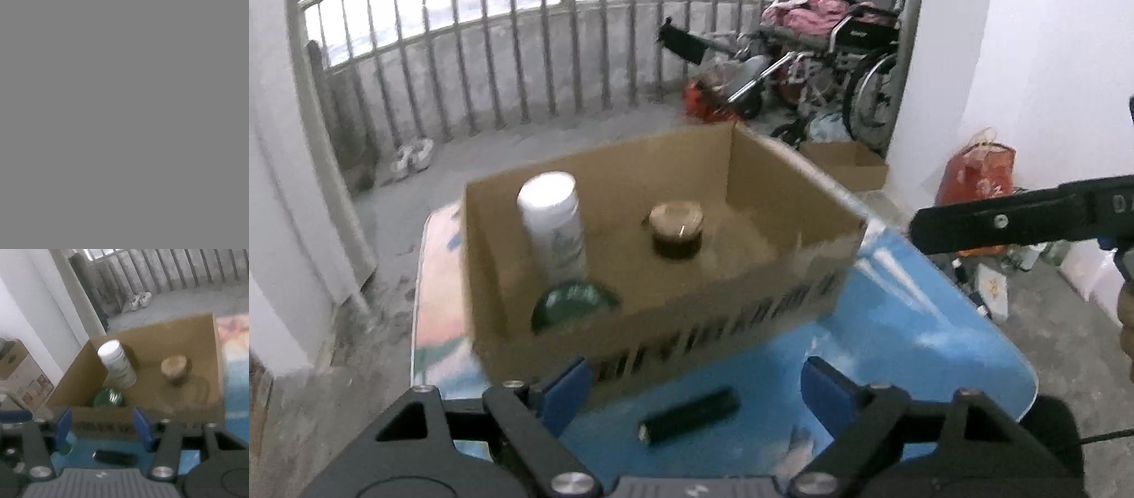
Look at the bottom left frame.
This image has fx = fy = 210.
<question>Not the pixel distance, the real one: how far is the bottle at x=117, y=364 from the jar at x=175, y=366, in cm?</question>
<answer>~12.9 centimeters</answer>
<question>the bottle at x=117, y=364 broader than 3 centimeters</question>
<answer>yes</answer>
<question>What does the bottle at x=117, y=364 measure lengthwise, in cm?</question>
<answer>That's around 12.4 centimeters.</answer>
<question>I'm trying to figure out if the tube at x=114, y=458 or the bottle at x=117, y=364 is closer to the camera. Which?</question>
<answer>The tube is nearer the lens.</answer>
